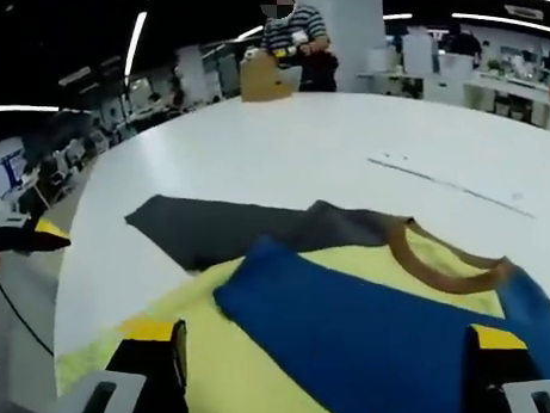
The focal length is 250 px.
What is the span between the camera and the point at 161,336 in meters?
0.083

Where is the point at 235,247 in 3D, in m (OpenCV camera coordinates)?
(-0.045, 0.046, 0.280)

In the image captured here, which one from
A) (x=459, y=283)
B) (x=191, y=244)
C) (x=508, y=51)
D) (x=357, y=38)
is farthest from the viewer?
(x=508, y=51)

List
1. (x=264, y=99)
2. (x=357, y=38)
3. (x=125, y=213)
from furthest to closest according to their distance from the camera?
1. (x=357, y=38)
2. (x=264, y=99)
3. (x=125, y=213)

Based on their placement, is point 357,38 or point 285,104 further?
point 357,38

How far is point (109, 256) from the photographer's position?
32.4cm

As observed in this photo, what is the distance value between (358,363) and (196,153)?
63.3 cm

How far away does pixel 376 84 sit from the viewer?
2.526 metres

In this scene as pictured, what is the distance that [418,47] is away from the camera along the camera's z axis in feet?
5.394

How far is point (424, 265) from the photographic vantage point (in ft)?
0.625

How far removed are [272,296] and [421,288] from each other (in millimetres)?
124

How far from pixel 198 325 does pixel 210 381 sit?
5.5cm

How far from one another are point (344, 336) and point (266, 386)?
66mm

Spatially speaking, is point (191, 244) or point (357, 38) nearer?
point (191, 244)

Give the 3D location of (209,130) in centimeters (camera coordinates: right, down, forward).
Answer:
(-24.6, -27.3, 87.8)

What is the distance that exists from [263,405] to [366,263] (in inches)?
5.88

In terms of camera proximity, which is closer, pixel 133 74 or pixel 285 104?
pixel 285 104

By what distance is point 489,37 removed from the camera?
305.5 cm

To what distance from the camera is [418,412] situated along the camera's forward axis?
9.4 centimetres

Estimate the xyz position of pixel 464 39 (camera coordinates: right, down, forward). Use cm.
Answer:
(291.1, -279.8, 257.8)

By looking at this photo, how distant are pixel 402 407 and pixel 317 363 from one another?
6.5 centimetres

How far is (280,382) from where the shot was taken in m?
0.143

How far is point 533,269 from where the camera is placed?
0.462 ft
